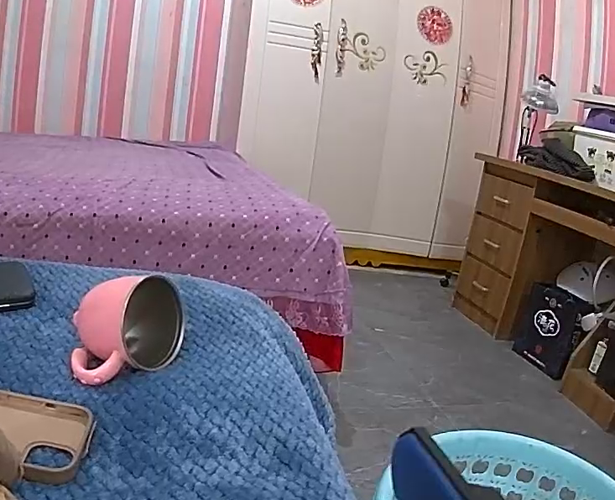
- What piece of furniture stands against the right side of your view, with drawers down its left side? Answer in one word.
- Desk
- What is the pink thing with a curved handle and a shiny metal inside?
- It is a mug lying on its side.
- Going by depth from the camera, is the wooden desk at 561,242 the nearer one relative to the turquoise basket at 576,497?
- no
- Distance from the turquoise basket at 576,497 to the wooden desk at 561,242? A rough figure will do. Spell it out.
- six feet
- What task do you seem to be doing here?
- Possibly tidying up a bedroom
